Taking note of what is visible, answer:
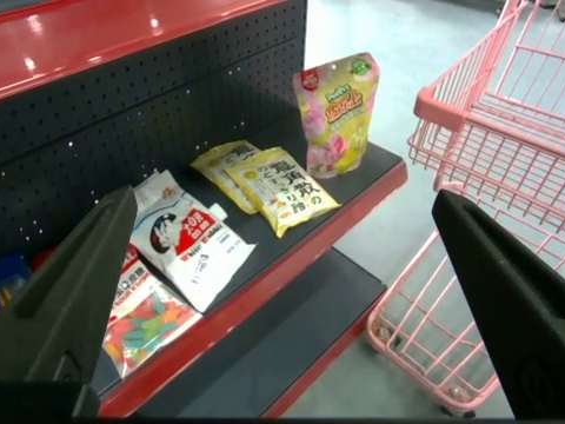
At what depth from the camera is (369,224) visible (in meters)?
1.214

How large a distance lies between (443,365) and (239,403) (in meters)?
0.454

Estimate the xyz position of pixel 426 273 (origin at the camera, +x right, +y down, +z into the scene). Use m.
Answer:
(0.395, 0.172, 1.084)

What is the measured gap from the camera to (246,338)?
852 mm

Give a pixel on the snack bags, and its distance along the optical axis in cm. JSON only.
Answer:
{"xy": [271, 183], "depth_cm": 65.6}

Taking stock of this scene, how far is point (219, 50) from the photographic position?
0.647 m

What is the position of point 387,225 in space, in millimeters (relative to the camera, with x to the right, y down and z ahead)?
(321, 44, 1207)

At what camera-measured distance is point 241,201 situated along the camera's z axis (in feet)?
2.110

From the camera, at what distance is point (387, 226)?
1203 mm

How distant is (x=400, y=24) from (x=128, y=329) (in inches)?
106.44

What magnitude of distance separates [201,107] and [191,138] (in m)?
0.058

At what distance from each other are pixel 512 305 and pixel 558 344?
14 mm

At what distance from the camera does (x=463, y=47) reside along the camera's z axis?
2396 millimetres

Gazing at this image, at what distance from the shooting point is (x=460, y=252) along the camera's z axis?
0.370 ft

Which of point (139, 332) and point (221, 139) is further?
point (221, 139)

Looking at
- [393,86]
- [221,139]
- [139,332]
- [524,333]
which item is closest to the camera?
[524,333]

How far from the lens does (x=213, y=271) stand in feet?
1.760

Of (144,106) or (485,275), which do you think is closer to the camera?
(485,275)
